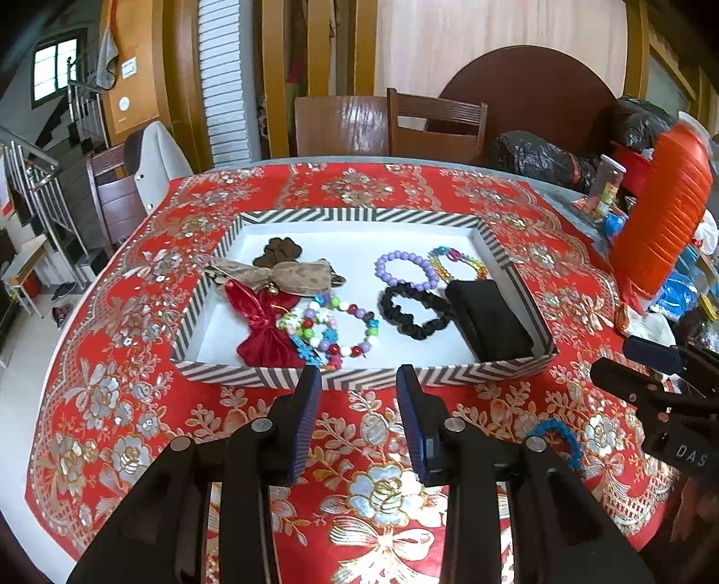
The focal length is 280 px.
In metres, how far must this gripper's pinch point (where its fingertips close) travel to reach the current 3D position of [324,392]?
0.092

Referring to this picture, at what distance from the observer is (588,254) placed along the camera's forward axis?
1.209 ft

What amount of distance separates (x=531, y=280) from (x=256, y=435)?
1.187ft

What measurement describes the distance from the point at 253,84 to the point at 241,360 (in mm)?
1219

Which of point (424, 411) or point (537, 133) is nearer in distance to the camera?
point (424, 411)

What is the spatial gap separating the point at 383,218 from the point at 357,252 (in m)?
0.061

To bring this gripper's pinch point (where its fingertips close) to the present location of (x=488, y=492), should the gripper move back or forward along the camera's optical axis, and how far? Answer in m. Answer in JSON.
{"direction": "back", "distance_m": 0.083}

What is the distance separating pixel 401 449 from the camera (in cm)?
18.0

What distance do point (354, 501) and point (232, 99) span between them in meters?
1.253

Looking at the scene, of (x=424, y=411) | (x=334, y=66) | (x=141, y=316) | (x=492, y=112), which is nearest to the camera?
(x=424, y=411)

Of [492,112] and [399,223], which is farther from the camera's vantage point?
[492,112]

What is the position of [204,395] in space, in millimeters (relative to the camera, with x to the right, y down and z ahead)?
(-132, 80, 199)

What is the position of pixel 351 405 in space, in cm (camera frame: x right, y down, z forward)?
(-0.7, 8.0, 20.4)

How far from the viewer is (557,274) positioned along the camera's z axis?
0.327m

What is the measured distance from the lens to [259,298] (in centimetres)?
23.9

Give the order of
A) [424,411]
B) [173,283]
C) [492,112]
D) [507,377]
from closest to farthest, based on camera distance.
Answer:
[424,411]
[507,377]
[173,283]
[492,112]

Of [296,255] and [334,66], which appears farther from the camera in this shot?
[334,66]

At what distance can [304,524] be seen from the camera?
138mm

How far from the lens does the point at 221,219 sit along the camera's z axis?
15.55 inches

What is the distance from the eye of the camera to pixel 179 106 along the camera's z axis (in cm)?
73.4

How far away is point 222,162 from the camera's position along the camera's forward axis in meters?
1.002

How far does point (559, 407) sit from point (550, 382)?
1.09 inches

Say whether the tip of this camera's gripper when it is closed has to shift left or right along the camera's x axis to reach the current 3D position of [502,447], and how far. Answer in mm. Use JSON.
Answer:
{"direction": "right", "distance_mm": 41}

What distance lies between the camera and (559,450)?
16.5 centimetres

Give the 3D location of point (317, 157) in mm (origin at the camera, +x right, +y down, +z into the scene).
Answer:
(-103, -352, 606)

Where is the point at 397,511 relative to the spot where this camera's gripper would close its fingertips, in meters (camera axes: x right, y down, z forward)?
(0.026, 0.108, 0.016)

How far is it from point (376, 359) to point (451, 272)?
0.487 ft
